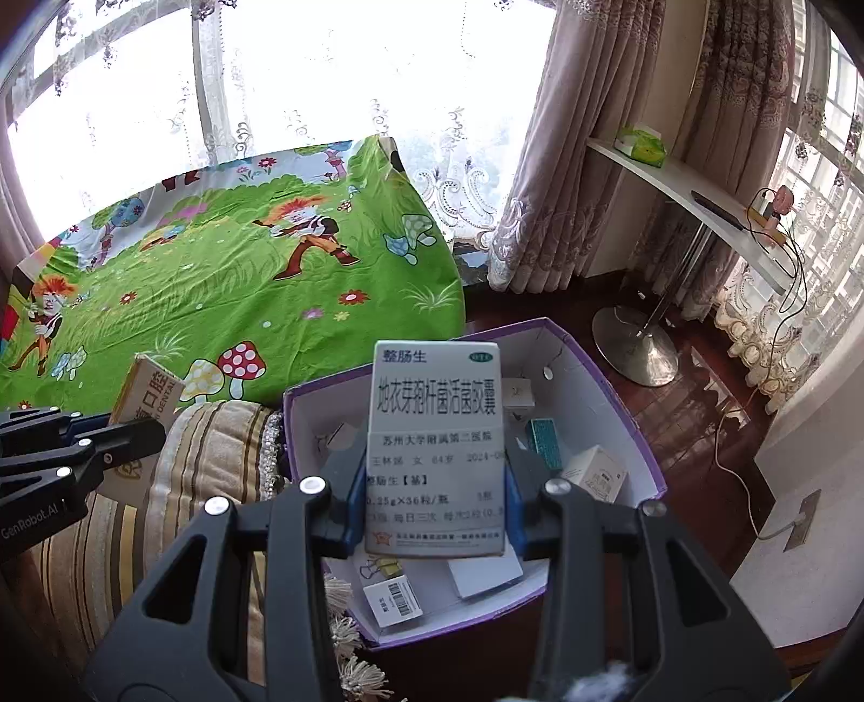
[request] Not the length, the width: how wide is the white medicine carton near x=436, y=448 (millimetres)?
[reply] Roughly 40 mm.
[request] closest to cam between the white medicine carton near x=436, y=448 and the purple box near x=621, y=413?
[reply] The white medicine carton.
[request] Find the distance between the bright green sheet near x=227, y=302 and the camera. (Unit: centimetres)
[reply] Roughly 36.9 cm.
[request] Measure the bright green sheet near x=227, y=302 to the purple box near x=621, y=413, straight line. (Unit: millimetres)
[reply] Roughly 484 mm.
